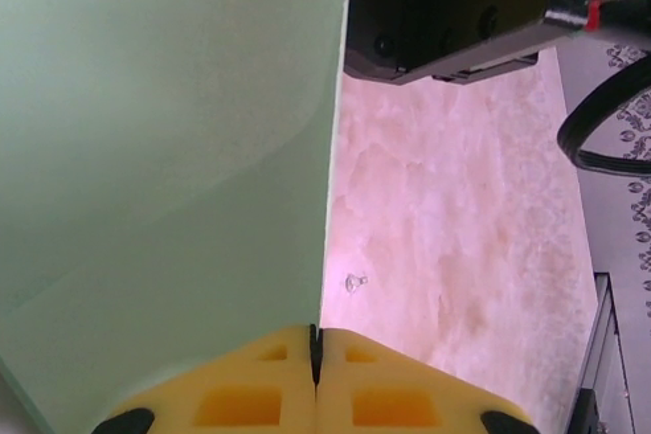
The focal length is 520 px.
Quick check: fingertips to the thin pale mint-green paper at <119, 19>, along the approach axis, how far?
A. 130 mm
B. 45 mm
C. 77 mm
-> B.
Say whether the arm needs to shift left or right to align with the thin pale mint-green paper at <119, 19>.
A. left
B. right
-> A.
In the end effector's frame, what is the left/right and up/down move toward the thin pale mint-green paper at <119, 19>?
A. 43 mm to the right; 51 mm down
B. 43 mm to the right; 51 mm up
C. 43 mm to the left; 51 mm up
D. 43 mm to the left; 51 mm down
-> C.
